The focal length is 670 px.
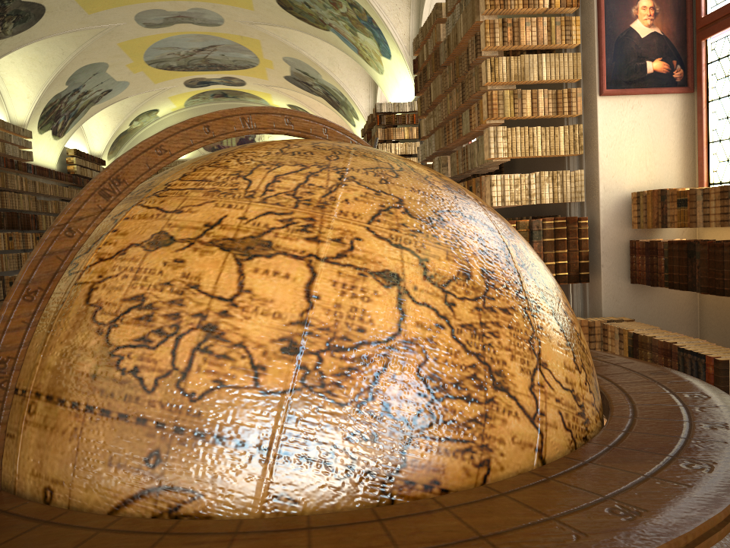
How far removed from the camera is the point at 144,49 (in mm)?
21277

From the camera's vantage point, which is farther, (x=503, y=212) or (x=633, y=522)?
(x=503, y=212)

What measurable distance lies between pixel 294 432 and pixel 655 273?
5513 millimetres

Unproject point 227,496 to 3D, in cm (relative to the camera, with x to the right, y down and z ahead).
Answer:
(-13, 21, 64)

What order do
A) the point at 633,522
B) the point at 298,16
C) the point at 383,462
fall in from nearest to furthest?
the point at 633,522 < the point at 383,462 < the point at 298,16

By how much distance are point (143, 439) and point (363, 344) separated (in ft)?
0.77

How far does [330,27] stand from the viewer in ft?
54.3

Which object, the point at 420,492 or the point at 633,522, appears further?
the point at 420,492

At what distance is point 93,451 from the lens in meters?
0.67

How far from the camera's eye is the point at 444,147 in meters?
7.89

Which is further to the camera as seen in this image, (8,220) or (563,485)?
(8,220)

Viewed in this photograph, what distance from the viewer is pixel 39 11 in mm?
16145

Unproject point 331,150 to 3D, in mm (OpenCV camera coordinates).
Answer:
(-45, -164, 899)

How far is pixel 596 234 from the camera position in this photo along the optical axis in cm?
608

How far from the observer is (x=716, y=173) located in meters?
5.74

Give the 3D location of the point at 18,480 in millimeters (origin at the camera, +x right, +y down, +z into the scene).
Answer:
(-378, 225, 731)

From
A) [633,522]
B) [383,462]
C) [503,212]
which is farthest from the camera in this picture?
[503,212]

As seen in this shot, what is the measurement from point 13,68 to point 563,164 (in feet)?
59.9

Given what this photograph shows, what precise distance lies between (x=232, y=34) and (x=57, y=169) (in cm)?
884

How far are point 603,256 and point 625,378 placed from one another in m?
5.21

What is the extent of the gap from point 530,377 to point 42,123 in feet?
78.2

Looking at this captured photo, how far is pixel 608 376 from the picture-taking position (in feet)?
3.66

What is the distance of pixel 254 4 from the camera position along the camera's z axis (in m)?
17.3
